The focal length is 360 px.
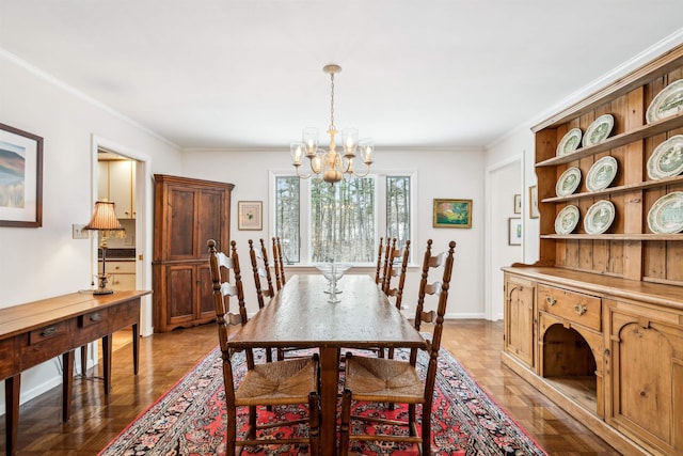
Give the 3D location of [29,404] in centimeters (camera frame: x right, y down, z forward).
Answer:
(-217, 122, 254)

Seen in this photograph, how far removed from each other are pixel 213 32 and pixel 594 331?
9.61 ft

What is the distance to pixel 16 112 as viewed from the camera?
2537mm

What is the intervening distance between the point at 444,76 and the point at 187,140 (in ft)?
11.3

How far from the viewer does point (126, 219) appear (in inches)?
194

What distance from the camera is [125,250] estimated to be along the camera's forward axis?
5.01m

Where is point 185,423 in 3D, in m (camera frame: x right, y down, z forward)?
(-0.97, 1.21, 2.26)

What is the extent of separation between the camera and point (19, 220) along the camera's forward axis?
2516mm

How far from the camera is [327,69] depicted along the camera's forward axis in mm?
2648

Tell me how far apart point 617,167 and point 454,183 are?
8.48 ft

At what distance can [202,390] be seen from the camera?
8.98ft

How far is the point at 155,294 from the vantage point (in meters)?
4.39

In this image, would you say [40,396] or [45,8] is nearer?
[45,8]

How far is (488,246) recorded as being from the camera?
5016 millimetres

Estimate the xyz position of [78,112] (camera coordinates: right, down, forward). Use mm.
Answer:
(-2273, -996, 3152)

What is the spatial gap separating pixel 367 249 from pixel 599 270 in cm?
293

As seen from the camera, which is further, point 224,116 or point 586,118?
point 224,116

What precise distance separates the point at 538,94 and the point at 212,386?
12.0ft

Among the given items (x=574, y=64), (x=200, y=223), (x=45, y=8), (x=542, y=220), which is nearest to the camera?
(x=45, y=8)

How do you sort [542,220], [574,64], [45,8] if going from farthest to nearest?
[542,220] > [574,64] > [45,8]

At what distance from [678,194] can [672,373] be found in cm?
108

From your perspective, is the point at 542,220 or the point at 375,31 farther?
the point at 542,220

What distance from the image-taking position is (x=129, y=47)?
7.77ft
